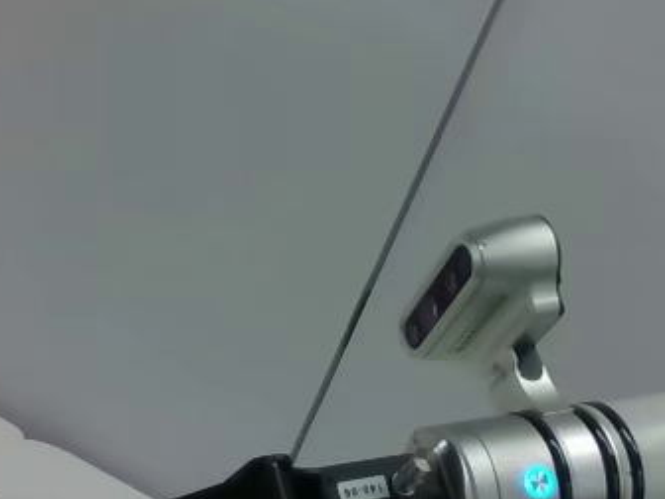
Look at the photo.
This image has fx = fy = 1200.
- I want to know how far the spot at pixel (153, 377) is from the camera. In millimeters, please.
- About 887 millimeters
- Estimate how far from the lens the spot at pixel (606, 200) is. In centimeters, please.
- About 83.2 centimeters
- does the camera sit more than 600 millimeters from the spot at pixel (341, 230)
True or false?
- True
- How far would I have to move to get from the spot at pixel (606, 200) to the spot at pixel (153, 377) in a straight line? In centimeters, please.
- About 34.3 centimeters
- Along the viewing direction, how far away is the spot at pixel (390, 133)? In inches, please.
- About 34.1 inches
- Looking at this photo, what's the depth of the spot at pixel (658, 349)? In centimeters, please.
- About 81.7 centimeters
